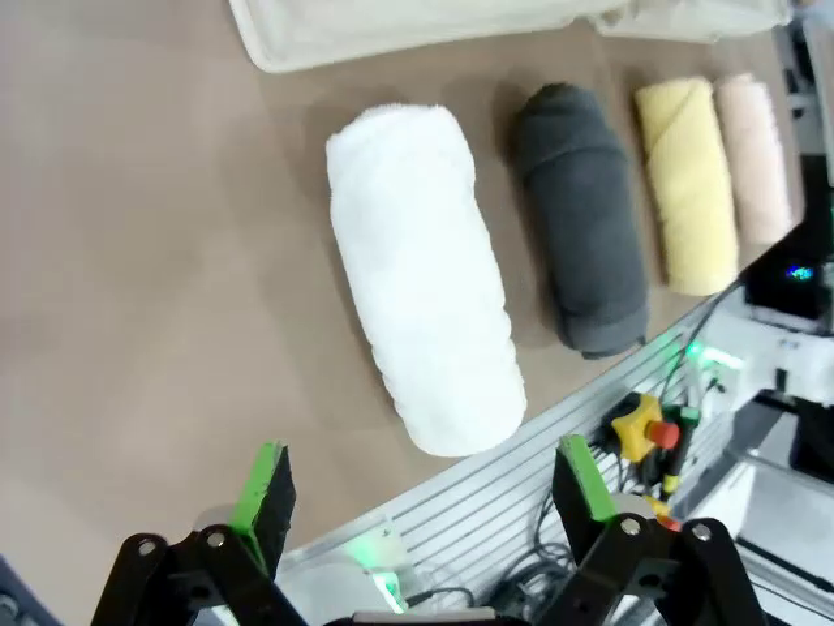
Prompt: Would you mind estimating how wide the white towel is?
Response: 8.7 cm

